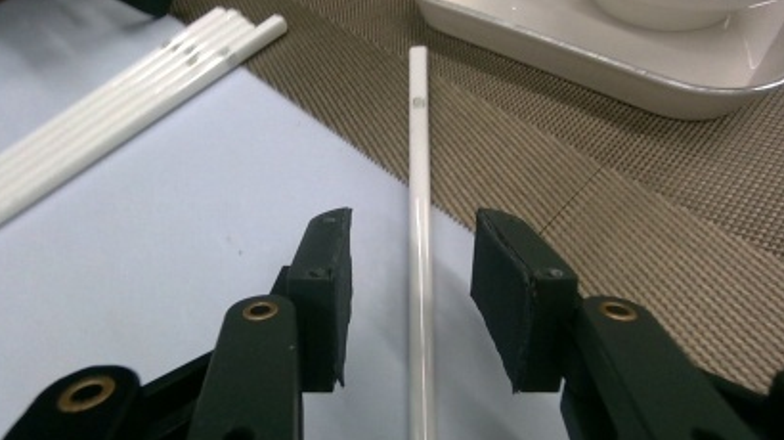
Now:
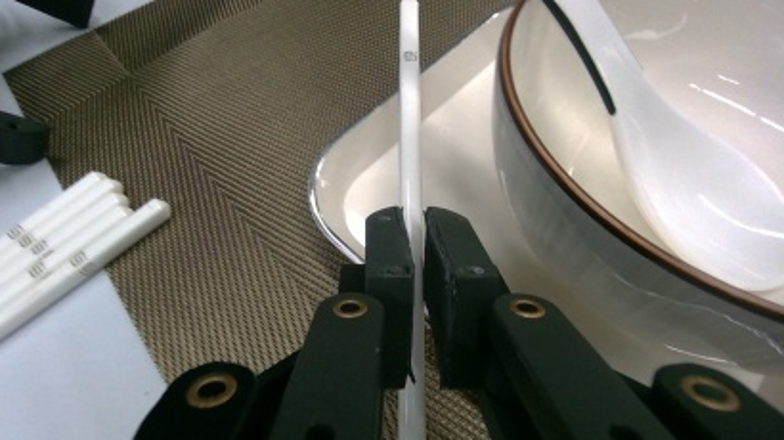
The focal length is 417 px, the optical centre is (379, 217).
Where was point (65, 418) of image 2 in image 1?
[237, 146]
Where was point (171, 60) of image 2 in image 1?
out of view
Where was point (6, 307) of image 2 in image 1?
[173, 86]
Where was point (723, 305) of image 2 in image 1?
on the gripper
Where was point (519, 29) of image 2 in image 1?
out of view
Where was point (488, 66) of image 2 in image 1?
out of view
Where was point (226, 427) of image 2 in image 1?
on the gripper
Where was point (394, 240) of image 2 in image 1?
on the gripper
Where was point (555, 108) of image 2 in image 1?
out of view
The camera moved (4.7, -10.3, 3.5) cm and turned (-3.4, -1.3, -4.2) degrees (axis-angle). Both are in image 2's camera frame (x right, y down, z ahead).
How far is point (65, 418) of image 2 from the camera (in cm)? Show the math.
Match in image 1: (237, 146)
Lens distortion: small
Corrected for the turn = (237, 146) rotated by (3.4, 1.3, 4.2) degrees = (252, 111)
Parallax in y = 111 - 418 = -307 px
Pixels from centre = 111 - 217 = -106 px
Depth = (focal length · move down - pixels from centre · move ahead) / parallax = (417 · (-10.3) - (-106) · 3.5) / (-307) = (-4295.1 - (-371)) / (-307) = -3924.1 / (-307) = 12.8 cm
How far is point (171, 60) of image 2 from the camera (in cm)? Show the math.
Match in image 1: out of view, so can't triangulate
Depth by eye ≈ 20.7 cm
